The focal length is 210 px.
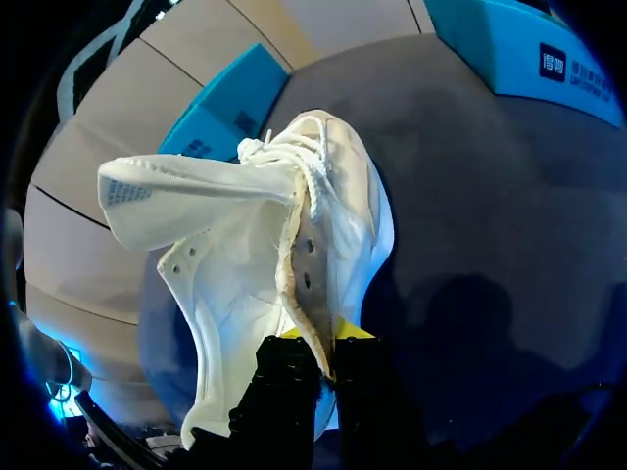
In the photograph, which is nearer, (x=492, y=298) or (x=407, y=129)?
(x=492, y=298)

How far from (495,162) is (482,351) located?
165mm

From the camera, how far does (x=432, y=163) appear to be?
169 mm

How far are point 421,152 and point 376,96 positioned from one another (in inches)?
5.31

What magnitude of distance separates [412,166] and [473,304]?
13.4 cm

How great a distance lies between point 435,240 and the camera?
14.8 cm

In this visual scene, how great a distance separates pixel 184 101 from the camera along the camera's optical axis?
114.8 centimetres

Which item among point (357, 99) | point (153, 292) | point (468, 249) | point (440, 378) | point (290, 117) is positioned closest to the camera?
point (440, 378)

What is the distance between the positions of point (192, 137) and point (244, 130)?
11.0cm

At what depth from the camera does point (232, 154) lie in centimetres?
35.5

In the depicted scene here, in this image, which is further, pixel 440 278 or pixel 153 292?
pixel 153 292

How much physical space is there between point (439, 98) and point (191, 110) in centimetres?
37.7

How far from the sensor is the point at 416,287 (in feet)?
0.474

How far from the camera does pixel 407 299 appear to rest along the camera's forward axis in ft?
0.475

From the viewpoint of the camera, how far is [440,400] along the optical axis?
0.334ft

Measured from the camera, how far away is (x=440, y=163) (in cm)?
16.5

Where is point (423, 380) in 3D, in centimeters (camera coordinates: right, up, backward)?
(7.2, -10.4, -11.6)

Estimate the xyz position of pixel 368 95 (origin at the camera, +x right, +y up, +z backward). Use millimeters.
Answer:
(61, 215, -245)

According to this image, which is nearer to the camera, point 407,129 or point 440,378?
point 440,378

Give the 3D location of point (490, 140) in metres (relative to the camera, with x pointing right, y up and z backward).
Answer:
(0.166, 0.103, -0.143)

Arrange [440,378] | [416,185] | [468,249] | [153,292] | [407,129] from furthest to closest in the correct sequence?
[153,292] → [407,129] → [416,185] → [468,249] → [440,378]

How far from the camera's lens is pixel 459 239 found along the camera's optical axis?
13.8cm

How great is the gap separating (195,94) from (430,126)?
201.4cm
